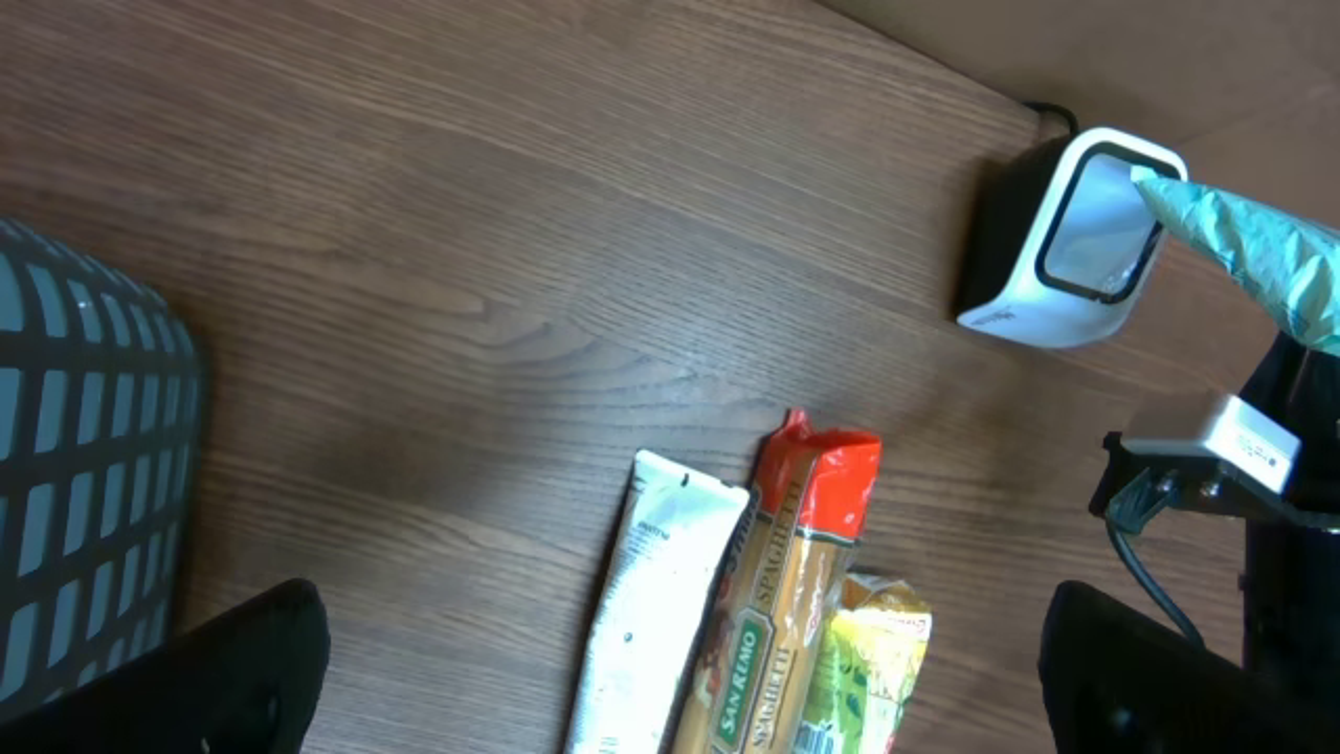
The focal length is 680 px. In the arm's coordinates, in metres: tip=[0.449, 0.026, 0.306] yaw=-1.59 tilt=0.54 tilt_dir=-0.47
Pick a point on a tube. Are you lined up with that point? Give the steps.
Tube: pixel (681, 505)
Where the gripper would land: (536, 447)
Error right in the image ≈ 0.078 m
Error up in the image ≈ -0.031 m
Image right, in the arm's axes = (cos(yaw), sin(yaw)) = (cos(-1.59), sin(-1.59)) = (-0.019, -1.000)
Image up, in the arm's axes = (-sin(yaw), cos(yaw)) = (1.000, -0.019)
Move = error right × image right + error up × image up = 0.078 × (-0.019, -1.000) + (-0.031) × (1.000, -0.019) = (-0.032, -0.077) m
Target = tip + move = (0.449, 0.026) + (-0.032, -0.077) = (0.417, -0.051) m
Distance to move = √((-0.032)² + (-0.077)²) = 0.083 m
Lined up (within 0.02 m)? 0.083 ≥ 0.02, so no
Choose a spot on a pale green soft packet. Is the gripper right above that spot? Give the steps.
Pale green soft packet: pixel (1278, 250)
Where the gripper would land: (536, 447)
Error right in the image ≈ 0.308 m
Error up in the image ≈ 0.098 m
Image right, in the arm's axes = (cos(yaw), sin(yaw)) = (cos(-1.59), sin(-1.59)) = (-0.019, -1.000)
Image up, in the arm's axes = (-sin(yaw), cos(yaw)) = (1.000, -0.019)
Move = error right × image right + error up × image up = 0.308 × (-0.019, -1.000) + 0.098 × (1.000, -0.019) = (0.092, -0.310) m
Target = tip + move = (0.449, 0.026) + (0.092, -0.310) = (0.541, -0.284) m
Distance to move = √(0.092² + (-0.310)²) = 0.323 m
Lined up (within 0.02 m)? 0.323 ≥ 0.02, so no
